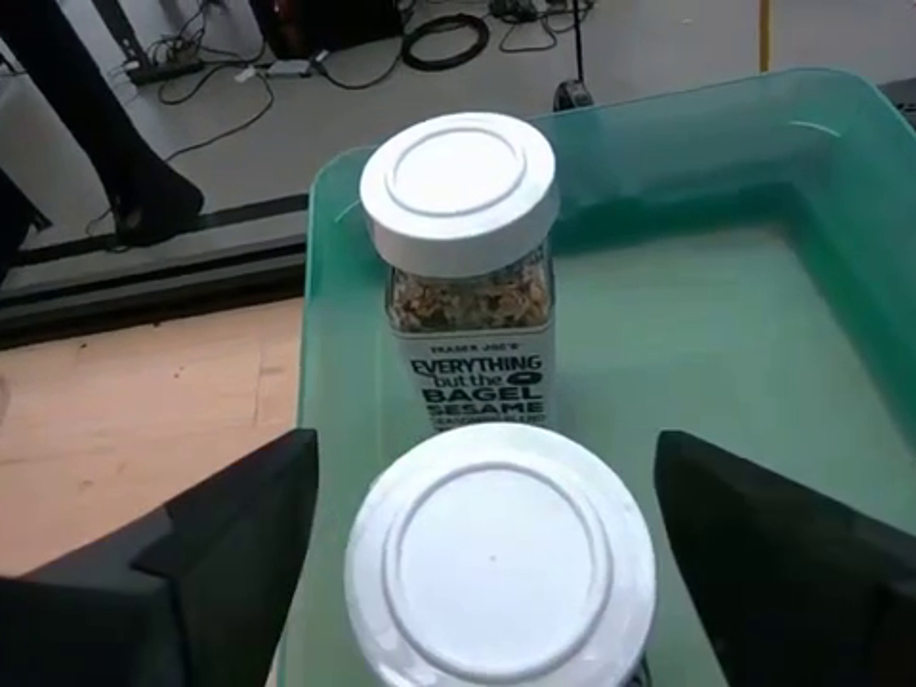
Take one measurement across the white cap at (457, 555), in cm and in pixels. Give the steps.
Physical size ≈ 4.6 cm
Opposite edges: (346, 555), (653, 555)
Size in the image = 653 − 346 = 307 px
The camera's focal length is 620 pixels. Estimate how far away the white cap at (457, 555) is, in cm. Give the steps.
Depth = focal length × physical size / size in the image = 620 × 4.6 / 307 = 9.3 cm
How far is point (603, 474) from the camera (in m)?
0.096
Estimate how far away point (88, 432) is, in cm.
25.7
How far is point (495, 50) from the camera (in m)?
1.975
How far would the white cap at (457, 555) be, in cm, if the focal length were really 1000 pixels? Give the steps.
Depth = focal length × physical size / size in the image = 1000 × 4.6 / 307 = 15.0 cm
